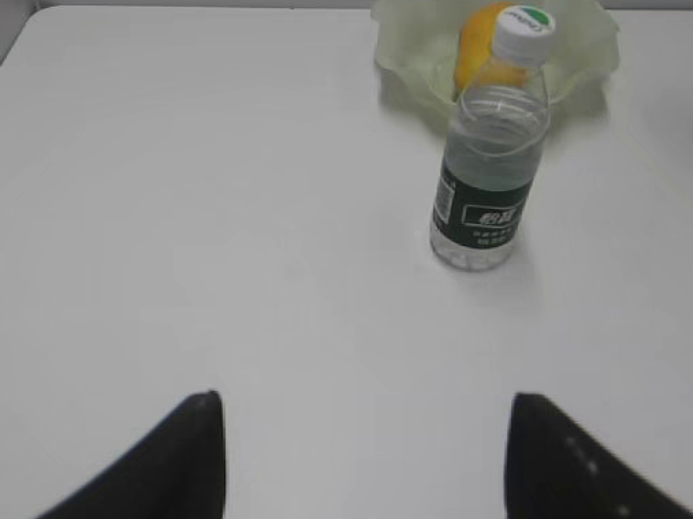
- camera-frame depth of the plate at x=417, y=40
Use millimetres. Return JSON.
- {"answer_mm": 618}
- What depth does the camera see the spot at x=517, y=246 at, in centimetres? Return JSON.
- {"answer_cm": 47.2}
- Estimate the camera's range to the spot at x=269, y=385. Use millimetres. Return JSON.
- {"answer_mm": 392}
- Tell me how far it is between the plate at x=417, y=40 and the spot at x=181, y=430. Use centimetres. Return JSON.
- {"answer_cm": 57.2}
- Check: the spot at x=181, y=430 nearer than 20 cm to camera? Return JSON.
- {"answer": true}
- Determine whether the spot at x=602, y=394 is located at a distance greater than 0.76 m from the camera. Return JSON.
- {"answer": false}
